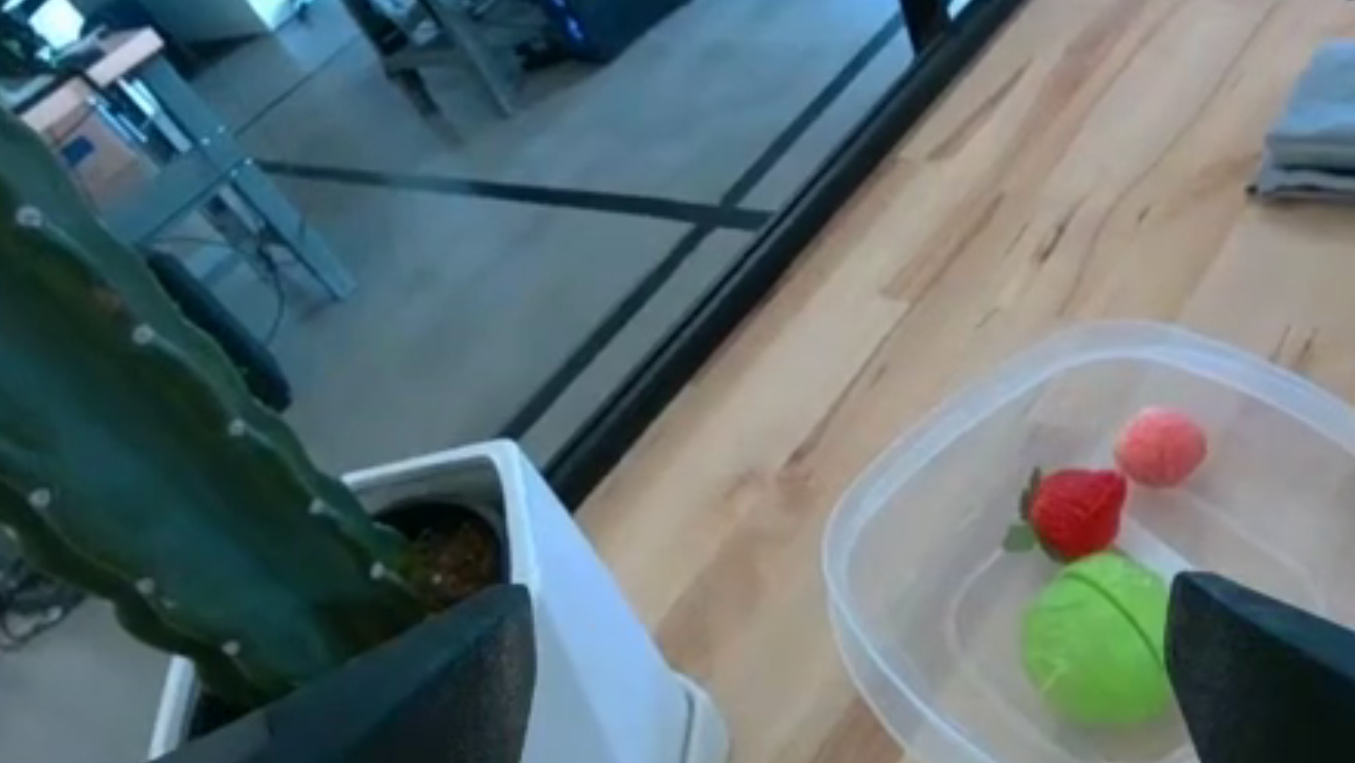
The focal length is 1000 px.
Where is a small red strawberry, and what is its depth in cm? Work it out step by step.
Position in the image: (1075, 498)
Opposite edges: (1023, 515), (1121, 515)
Size in pixels = 1121 − 1023 = 98 px
Actual size ≈ 3.4 cm
Distance from the camera = focal length × actual size / size in pixels = 1000 × 3.4 / 98 = 34.7 cm
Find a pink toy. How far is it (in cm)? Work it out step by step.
Position in the image: (1159, 449)
Opposite edges: (1131, 420), (1186, 475)
Size in pixels = √((1186 − 1131)² + (475 − 420)²) = 78 px
Actual size ≈ 2.8 cm
Distance from the camera = focal length × actual size / size in pixels = 1000 × 2.8 / 78 = 35.9 cm
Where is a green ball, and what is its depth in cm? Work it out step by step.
Position in the image: (1097, 619)
Opposite edges: (1095, 554), (1095, 724)
Size in pixels = 724 − 554 = 170 px
Actual size ≈ 5.2 cm
Distance from the camera = focal length × actual size / size in pixels = 1000 × 5.2 / 170 = 30.6 cm
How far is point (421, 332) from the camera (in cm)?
282.9
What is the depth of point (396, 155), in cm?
393.7
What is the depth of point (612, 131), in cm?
326.1
